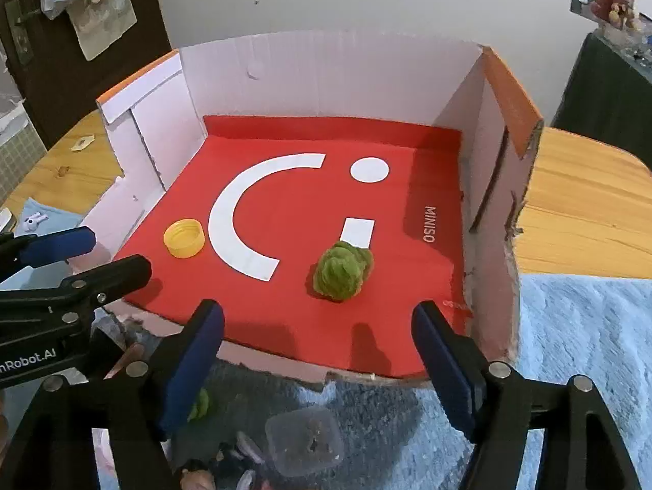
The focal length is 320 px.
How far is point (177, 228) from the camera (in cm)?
22.0
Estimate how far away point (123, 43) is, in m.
1.022
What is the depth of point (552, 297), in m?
0.161
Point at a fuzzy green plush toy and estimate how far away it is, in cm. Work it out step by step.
Location: (345, 266)
Edge pixels: (331, 299), (353, 246)
Size in the image = sqrt((353 - 331)^2 + (299 - 246)^2) = 57 px
Physical size: about 3.1 cm
Distance from the camera = focal length * physical size / size in the image = 320 * 3.1 / 57 = 17.4 cm
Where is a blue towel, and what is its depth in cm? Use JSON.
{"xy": [416, 461], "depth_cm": 11.8}
